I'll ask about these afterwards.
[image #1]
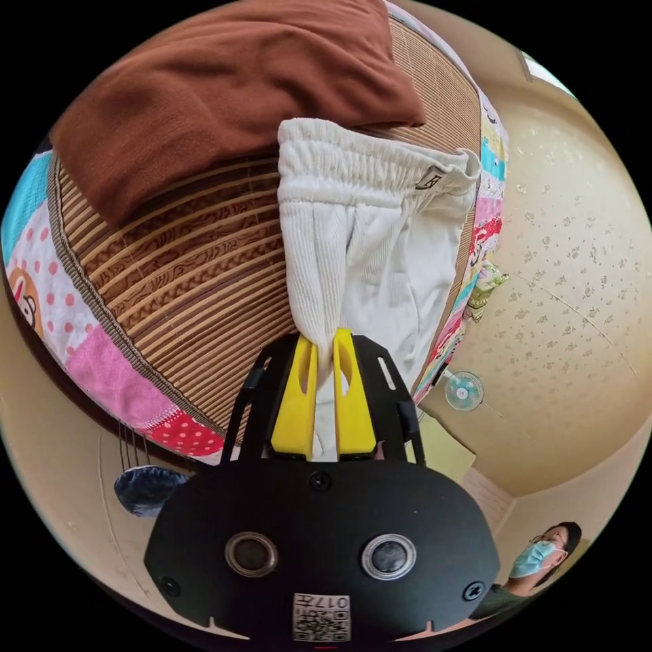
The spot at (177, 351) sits 11.9 cm from the camera.
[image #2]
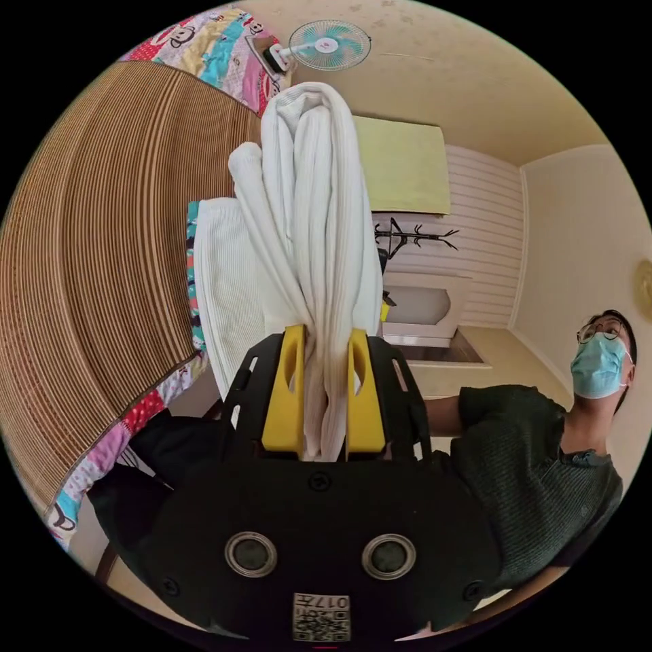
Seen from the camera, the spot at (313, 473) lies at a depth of 4.8 cm.
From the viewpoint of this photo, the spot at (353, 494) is 4.3 cm away.
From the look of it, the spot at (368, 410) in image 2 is 7.4 cm from the camera.
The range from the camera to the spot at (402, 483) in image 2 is 4.4 cm.
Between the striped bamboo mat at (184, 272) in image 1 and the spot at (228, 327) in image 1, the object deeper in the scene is the spot at (228, 327) in image 1.
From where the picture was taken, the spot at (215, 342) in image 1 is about 14.0 cm away.
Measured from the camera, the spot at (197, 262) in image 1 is 10.2 cm away.
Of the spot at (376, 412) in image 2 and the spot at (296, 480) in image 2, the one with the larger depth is the spot at (376, 412) in image 2.
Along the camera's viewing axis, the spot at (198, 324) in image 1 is 12.4 cm out.
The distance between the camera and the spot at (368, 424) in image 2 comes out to 6.9 cm.
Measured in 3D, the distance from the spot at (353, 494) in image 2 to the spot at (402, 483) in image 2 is 1.5 cm.
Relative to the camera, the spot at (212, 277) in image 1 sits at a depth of 11.5 cm.
